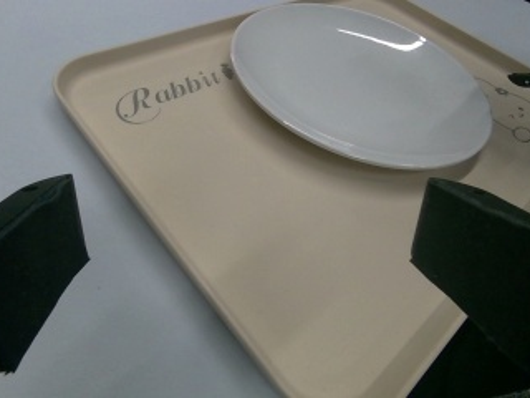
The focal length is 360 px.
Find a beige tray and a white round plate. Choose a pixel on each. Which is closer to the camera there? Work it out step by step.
Beige tray: at (284, 219), depth ≈ 20.2 cm
White round plate: at (363, 87), depth ≈ 29.0 cm
Compare the depths: 20.2 < 29.0
Answer: beige tray
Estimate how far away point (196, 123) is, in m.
0.24
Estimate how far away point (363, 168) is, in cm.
23.7
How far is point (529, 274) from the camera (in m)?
0.07
